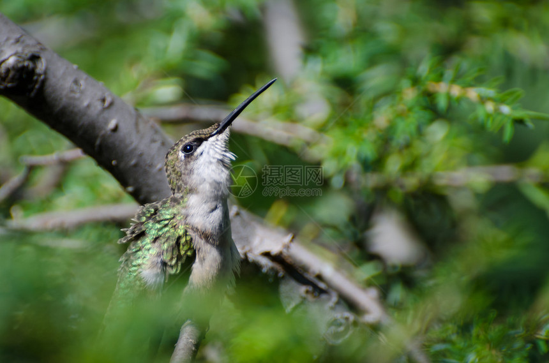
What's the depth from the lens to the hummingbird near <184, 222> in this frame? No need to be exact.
~13 cm
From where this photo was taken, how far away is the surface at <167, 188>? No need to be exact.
~13 cm
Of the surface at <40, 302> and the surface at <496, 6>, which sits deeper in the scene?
the surface at <496, 6>
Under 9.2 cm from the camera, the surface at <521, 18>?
no
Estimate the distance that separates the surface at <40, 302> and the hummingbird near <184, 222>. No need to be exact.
~4 cm
